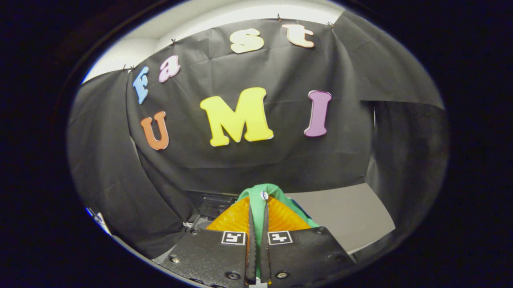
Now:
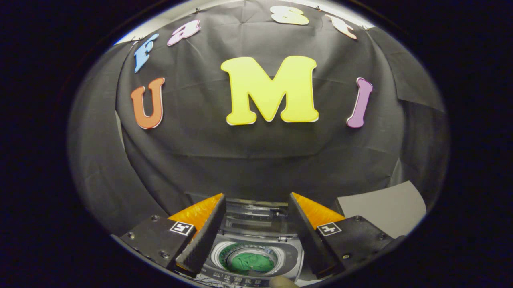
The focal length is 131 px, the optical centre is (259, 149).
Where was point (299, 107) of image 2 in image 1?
[256, 129]
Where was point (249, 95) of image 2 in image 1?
[222, 125]
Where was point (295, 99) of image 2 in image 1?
[253, 124]
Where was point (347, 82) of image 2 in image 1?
[298, 99]
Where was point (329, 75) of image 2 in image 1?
[280, 97]
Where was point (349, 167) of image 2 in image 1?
[320, 170]
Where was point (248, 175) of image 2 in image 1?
[233, 180]
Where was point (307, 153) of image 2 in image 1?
[273, 162]
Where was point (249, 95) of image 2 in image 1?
[221, 125]
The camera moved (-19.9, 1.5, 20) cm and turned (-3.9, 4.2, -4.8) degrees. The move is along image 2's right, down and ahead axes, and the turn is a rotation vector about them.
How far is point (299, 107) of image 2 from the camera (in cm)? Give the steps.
Match in image 1: (256, 129)
Lens distortion: too large to triangulate
Depth by eye ~ 45.7 cm
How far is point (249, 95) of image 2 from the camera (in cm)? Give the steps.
Match in image 1: (221, 125)
Lens distortion: too large to triangulate
Depth by eye ~ 45.1 cm
